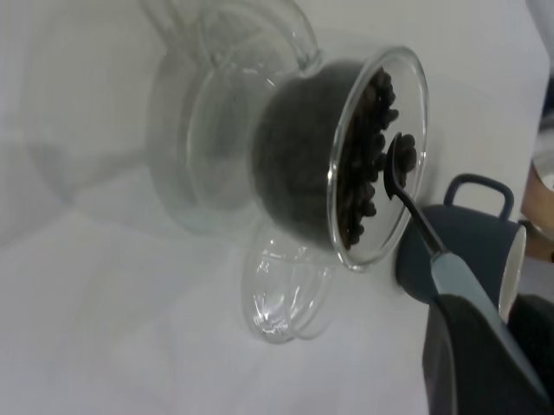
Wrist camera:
| nearest pick (the surface at x=507, y=86, the surface at x=38, y=335) | The surface at x=38, y=335 |
| beans position in the image | x=359, y=173 |
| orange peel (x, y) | Not visible |
